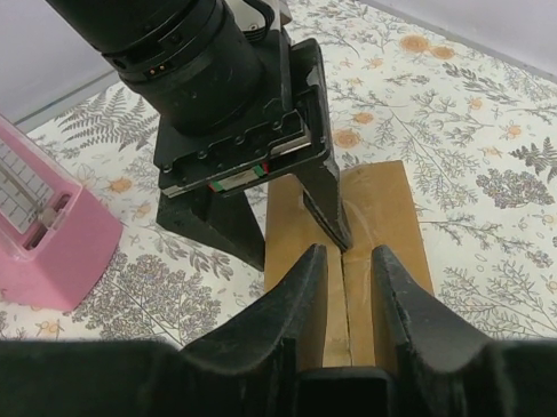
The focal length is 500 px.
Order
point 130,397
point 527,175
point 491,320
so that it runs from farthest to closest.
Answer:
point 527,175 → point 491,320 → point 130,397

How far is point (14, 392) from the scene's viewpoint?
3.4 centimetres

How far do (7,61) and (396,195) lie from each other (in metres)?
0.548

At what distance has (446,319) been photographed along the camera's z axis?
8.6 cm

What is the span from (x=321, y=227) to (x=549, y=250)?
251 mm

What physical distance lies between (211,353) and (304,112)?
190 millimetres

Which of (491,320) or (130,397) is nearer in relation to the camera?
(130,397)

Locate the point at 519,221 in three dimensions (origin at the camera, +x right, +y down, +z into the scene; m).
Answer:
(0.225, 0.012, 0.435)

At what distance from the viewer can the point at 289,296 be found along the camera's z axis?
0.102 m

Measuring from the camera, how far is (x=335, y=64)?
2.025ft

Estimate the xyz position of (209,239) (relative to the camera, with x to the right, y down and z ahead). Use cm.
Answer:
(-3.6, 1.7, 28.2)

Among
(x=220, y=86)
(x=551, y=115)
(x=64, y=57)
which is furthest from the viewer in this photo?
(x=64, y=57)

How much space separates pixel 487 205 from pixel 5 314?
434 mm

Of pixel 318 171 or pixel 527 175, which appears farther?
pixel 527 175

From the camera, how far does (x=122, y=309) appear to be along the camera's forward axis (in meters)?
0.435

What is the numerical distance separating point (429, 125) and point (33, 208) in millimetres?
383

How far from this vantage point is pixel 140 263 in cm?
46.2

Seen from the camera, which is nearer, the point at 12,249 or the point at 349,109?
the point at 12,249

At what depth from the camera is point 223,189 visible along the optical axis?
0.249 metres

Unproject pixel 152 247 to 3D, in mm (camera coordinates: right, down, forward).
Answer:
(-111, 35, 471)

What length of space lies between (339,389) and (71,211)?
0.385 m

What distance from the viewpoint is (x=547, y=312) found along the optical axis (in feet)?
1.237

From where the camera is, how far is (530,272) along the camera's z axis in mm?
401
